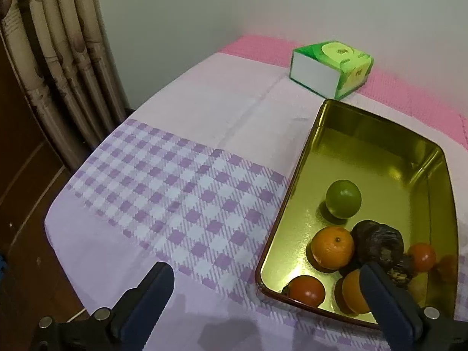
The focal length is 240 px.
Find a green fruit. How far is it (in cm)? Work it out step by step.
Pixel: (343, 197)
Edge pixels: (343, 179), (343, 218)
Apparent size = 218 - 179 = 39 px
Real size: about 3.7 cm
Depth = focal length * real size / apparent size = 240 * 3.7 / 39 = 22.8 cm
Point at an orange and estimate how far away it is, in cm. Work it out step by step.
Pixel: (332, 245)
Edge pixels: (314, 259), (351, 235)
Apparent size = sqrt((351 - 314)^2 + (259 - 235)^2) = 44 px
Real size: about 3.7 cm
Depth = focal length * real size / apparent size = 240 * 3.7 / 44 = 20.2 cm
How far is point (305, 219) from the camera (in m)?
0.228
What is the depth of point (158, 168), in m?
0.250
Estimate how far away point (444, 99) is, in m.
0.398
